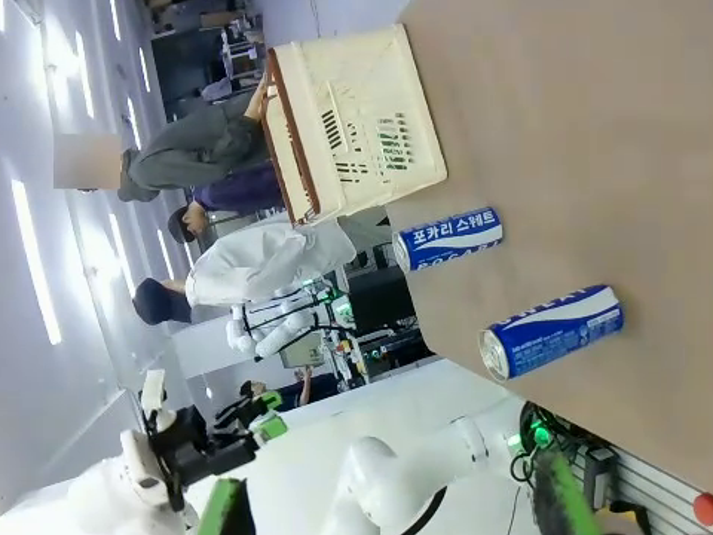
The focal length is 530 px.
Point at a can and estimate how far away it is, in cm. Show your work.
Location: (447, 238)
Edge pixels: (396, 254), (501, 224)
Size in pixels = √((501 - 396)² + (254 - 224)²) = 109 px
True size ≈ 13.9 cm
Distance = focal length × true size / size in pixels = 530 × 13.9 / 109 = 67.6 cm
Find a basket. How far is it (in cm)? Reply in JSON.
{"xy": [357, 130], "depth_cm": 71.6}
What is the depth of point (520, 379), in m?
0.75
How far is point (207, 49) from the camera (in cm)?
585.1
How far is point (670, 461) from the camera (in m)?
0.46
